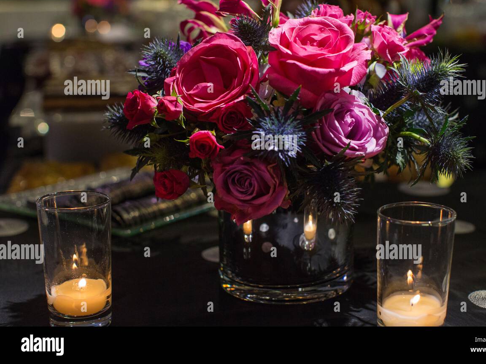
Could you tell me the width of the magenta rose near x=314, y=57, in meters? 0.07 m.
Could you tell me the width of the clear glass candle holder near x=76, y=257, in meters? 0.05 m.
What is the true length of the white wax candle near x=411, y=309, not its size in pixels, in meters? 0.05 m.
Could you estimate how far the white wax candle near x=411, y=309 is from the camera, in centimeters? 73 cm.
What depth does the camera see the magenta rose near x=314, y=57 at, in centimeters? 72 cm.
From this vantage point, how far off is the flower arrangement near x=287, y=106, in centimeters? 70 cm.
